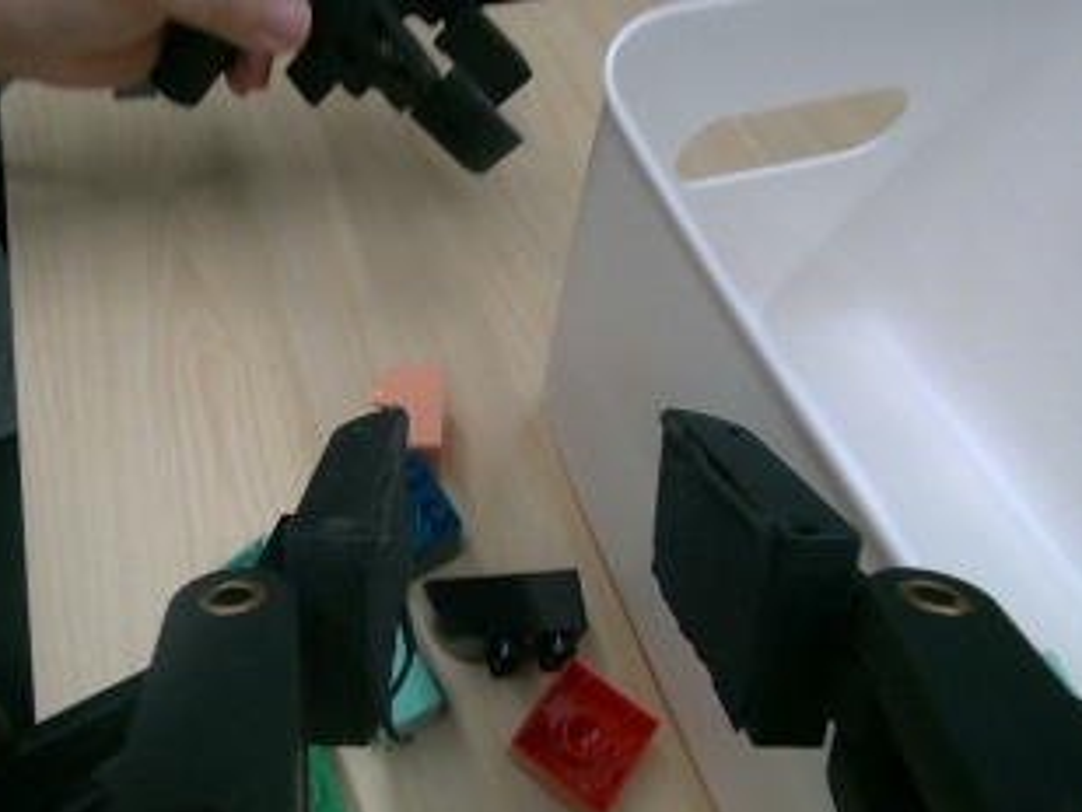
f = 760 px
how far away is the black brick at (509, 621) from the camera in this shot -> 22.3 cm
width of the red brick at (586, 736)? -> 3.2 cm
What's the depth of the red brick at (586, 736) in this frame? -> 22.3 cm
